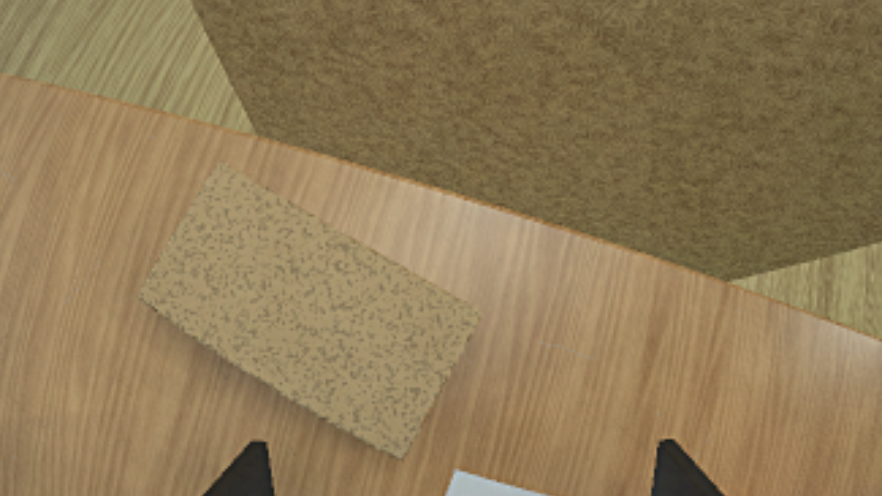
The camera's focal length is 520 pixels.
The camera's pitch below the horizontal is 77 degrees.
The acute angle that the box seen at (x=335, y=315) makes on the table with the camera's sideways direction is 29 degrees.
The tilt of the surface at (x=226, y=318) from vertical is 90 degrees.
